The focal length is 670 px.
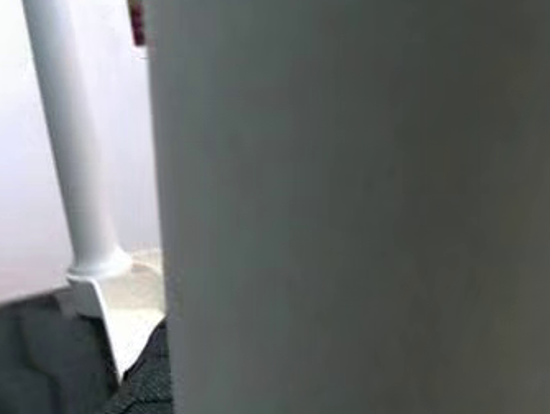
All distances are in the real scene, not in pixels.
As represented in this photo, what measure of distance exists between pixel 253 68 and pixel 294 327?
1.9cm

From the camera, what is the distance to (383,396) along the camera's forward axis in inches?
1.89

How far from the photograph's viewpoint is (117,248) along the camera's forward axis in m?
0.570

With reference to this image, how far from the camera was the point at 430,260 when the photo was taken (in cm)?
4.4

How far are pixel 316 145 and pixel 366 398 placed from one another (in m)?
0.019

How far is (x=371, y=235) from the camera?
0.146 ft

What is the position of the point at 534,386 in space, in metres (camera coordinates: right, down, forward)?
(0.019, 0.013, 0.047)

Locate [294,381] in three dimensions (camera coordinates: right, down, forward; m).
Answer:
(0.001, 0.013, 0.050)

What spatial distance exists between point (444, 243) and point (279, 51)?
0.054 feet

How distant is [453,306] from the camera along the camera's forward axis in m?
0.045

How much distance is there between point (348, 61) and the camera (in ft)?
0.136

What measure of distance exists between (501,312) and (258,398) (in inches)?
0.77

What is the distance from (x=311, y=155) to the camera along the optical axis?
0.044 meters

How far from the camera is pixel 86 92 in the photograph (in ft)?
1.994

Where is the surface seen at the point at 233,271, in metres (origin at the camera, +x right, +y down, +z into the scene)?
(-0.003, 0.005, 0.049)

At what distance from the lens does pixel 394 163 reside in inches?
1.68
